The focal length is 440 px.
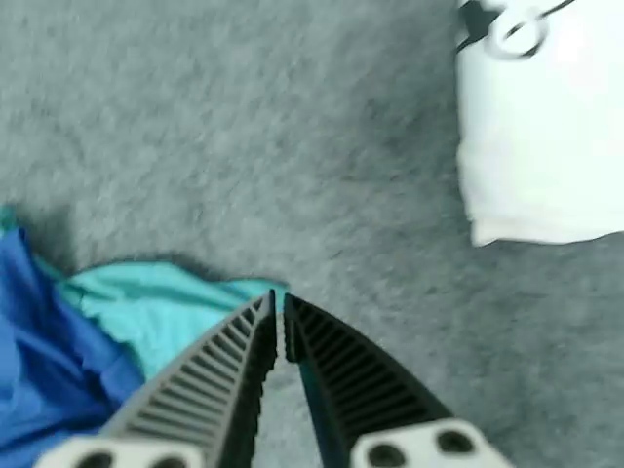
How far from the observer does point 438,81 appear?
0.265 m

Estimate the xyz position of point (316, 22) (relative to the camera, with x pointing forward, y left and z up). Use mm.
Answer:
(277, -4, 133)

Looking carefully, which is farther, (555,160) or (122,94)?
(122,94)

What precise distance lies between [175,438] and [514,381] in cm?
23.5

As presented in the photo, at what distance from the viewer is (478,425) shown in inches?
10.15

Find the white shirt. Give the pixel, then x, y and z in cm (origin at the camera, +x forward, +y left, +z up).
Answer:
[546,128], at (24.3, -13.0, 5.9)

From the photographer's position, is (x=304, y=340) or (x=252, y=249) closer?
(x=304, y=340)

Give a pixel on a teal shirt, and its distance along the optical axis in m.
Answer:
(157,303), 0.255 m

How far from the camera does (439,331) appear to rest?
261 millimetres

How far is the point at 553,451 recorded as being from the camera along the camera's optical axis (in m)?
0.253

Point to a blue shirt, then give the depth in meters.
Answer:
(39, 362), 0.249 meters

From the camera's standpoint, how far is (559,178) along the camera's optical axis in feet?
0.795

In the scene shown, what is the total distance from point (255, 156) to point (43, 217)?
0.490ft

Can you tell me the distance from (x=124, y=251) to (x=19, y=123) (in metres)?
0.117

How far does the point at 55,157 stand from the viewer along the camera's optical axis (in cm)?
29.6

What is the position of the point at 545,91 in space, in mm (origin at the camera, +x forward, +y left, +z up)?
(241, -129, 79)

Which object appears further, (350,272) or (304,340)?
(350,272)

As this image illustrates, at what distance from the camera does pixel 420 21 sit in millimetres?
269

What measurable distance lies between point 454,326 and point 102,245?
0.227m

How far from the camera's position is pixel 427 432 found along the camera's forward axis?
0.234 feet
